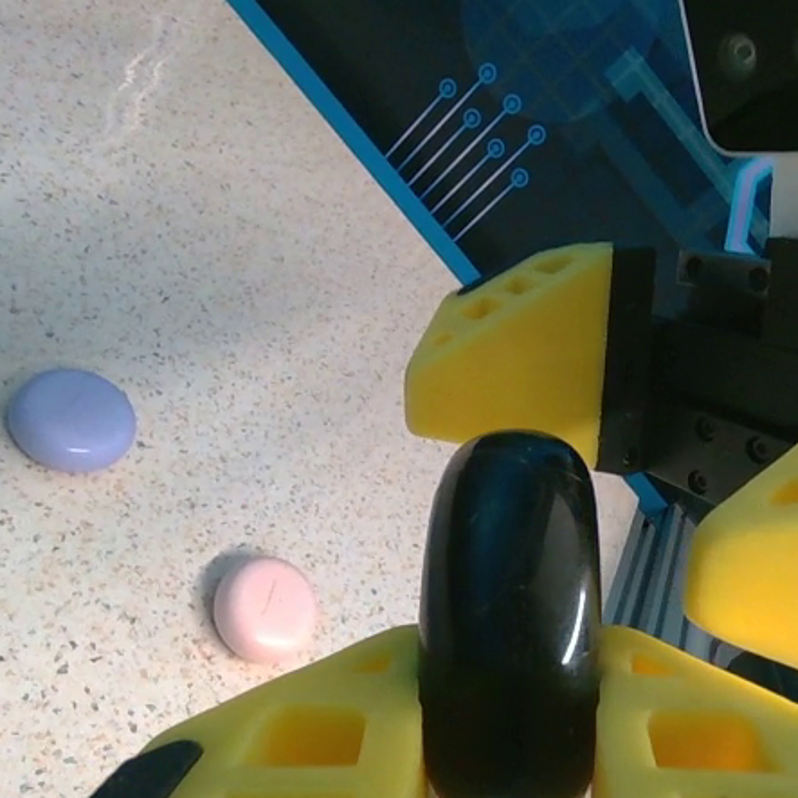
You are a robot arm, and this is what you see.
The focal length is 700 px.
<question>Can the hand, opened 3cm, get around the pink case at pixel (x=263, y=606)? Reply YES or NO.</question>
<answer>NO</answer>
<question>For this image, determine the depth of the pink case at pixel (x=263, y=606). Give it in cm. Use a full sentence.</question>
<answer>The range from the camera to the pink case at pixel (x=263, y=606) is 31cm.</answer>
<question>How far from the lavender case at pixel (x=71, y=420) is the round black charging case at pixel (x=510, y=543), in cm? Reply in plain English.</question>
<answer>Straight-line distance, the round black charging case at pixel (x=510, y=543) to the lavender case at pixel (x=71, y=420): 29cm.</answer>
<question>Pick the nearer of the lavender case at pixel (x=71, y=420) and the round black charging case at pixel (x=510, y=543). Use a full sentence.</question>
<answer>Between the lavender case at pixel (x=71, y=420) and the round black charging case at pixel (x=510, y=543), the lens is nearest to the round black charging case.</answer>
